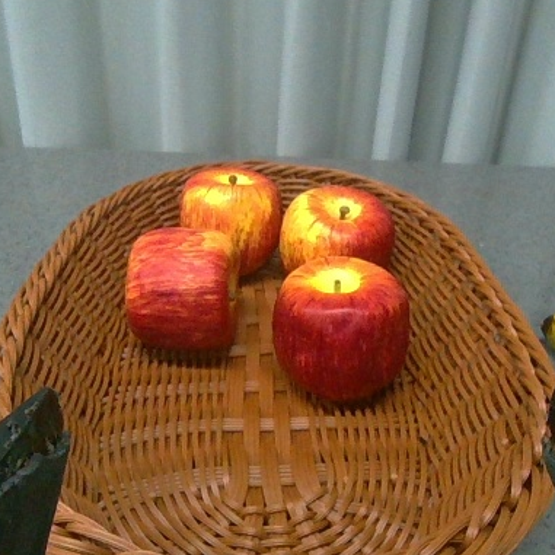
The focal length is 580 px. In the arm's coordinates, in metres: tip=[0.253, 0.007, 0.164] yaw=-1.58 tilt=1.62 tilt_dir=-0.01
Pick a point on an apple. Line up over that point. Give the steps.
Apple: at (341, 318)
Going straight down, the gripper lands: below the picture
Offset right in the picture: about 0.037 m
Offset up in the picture: about 0.141 m
Picture right, in the arm's axes = (cos(yaw), sin(yaw)) = (cos(-1.58), sin(-1.58)) = (-0.009, -1.000)
Picture up, in the arm's axes = (-sin(yaw), cos(yaw)) = (1.000, -0.009)
Move = offset right * picture right + offset up * picture up = 0.037 * (-0.009, -1.000) + 0.141 * (1.000, -0.009) = (0.141, -0.038) m
New position = tip + move = (0.253, 0.007) + (0.141, -0.038) = (0.394, -0.031) m
Length of the move = sqrt(0.141^2 + (-0.038)^2) = 0.146 m
Lined up before moving (within 0.02 m)? 0.146 >= 0.02, so no
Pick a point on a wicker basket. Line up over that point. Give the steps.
Wicker basket: at (222, 490)
Going straight down, the gripper lands: below the picture
Offset right in the picture: about -0.015 m
Offset up in the picture: about 0.100 m
Picture right, in the arm's axes = (cos(yaw), sin(yaw)) = (cos(-1.58), sin(-1.58)) = (-0.009, -1.000)
Picture up, in the arm's axes = (-sin(yaw), cos(yaw)) = (1.000, -0.009)
Move = offset right * picture right + offset up * picture up = -0.015 * (-0.009, -1.000) + 0.100 * (1.000, -0.009) = (0.100, 0.014) m
New position = tip + move = (0.253, 0.007) + (0.100, 0.014) = (0.353, 0.021) m
Length of the move = sqrt(0.100^2 + 0.014^2) = 0.101 m
Lined up before moving (within 0.02 m)? 0.101 >= 0.02, so no
